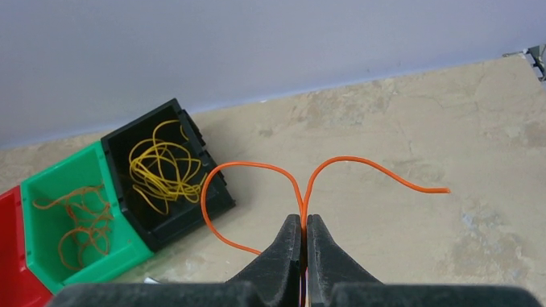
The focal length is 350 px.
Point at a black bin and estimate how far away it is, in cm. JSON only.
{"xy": [162, 228], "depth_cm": 43.6}
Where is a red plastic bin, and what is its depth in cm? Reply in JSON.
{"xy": [6, 296], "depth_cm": 47.9}
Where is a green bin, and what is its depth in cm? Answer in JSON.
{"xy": [81, 171], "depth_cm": 49.8}
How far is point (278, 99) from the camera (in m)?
0.572
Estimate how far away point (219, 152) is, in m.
0.540
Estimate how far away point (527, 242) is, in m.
0.387
